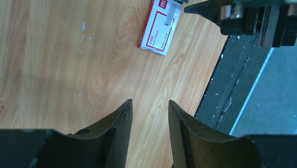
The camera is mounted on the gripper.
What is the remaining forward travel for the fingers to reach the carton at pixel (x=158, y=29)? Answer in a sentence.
Along the gripper's pointing direction, the carton at pixel (x=158, y=29) lies ahead of the fingertips by 90 mm.
